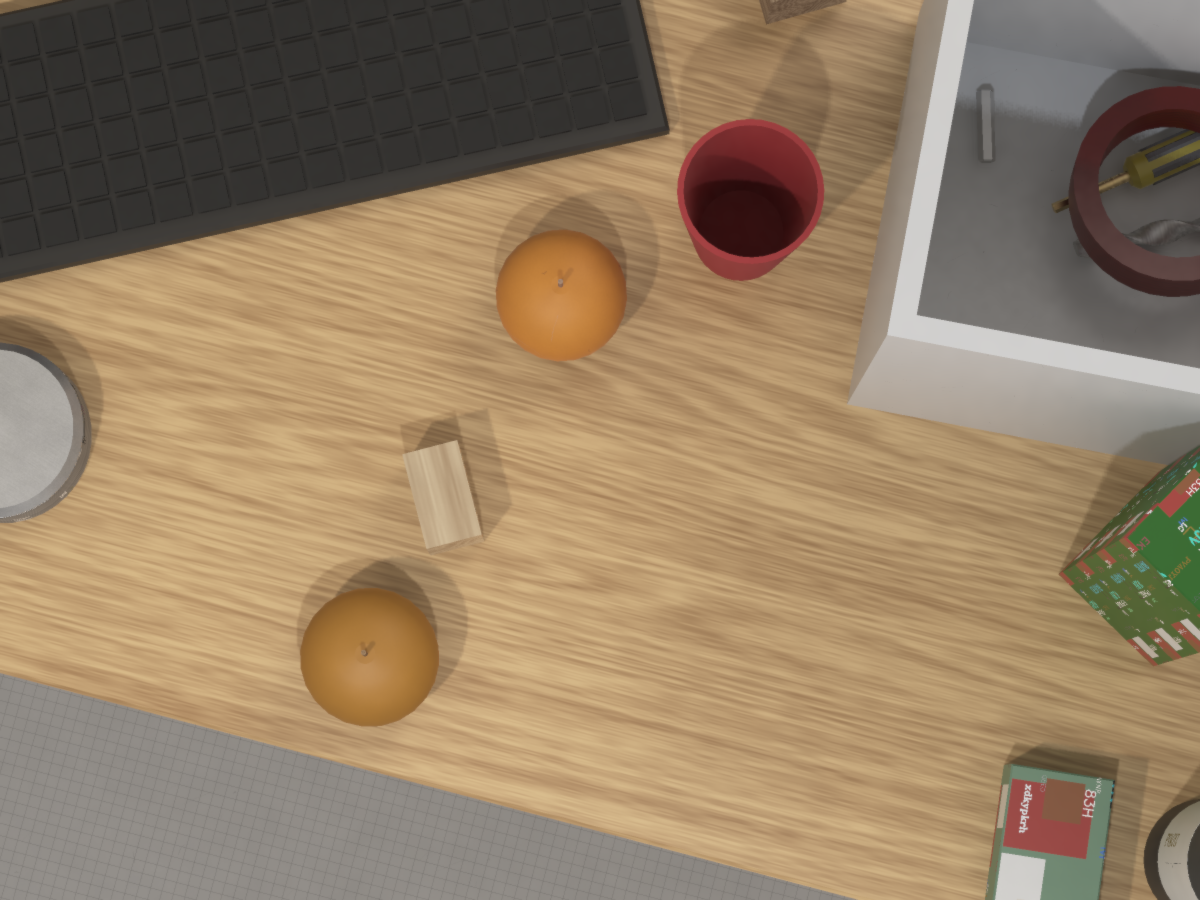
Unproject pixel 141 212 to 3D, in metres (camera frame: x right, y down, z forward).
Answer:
(-0.224, -0.116, 1.559)

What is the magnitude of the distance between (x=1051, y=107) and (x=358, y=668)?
0.44 meters

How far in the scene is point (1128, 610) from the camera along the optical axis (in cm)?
148.4

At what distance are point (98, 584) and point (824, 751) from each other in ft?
1.19

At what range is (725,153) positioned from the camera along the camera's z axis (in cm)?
151.0

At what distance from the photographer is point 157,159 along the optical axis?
5.125 ft

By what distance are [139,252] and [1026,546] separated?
1.507ft

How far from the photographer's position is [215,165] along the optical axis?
1562 millimetres

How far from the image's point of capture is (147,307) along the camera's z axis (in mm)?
1571

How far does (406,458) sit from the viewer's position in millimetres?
1525

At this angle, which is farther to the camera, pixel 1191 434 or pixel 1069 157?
pixel 1069 157

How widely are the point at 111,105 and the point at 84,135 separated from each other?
0.02 meters

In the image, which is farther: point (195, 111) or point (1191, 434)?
point (195, 111)

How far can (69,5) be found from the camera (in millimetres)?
1574

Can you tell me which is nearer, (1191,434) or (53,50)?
(1191,434)

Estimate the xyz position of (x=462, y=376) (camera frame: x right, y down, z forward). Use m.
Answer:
(-0.068, -0.036, 1.567)

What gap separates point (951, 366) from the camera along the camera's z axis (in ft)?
4.58
